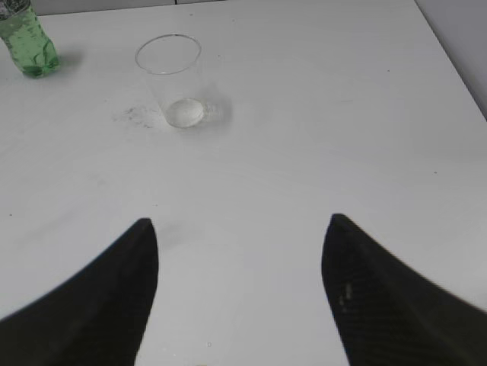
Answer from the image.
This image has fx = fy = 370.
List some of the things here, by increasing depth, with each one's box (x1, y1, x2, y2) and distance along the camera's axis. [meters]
- clear plastic cup: [135, 34, 207, 128]; 0.455 m
- green bottle: [0, 0, 59, 78]; 0.521 m

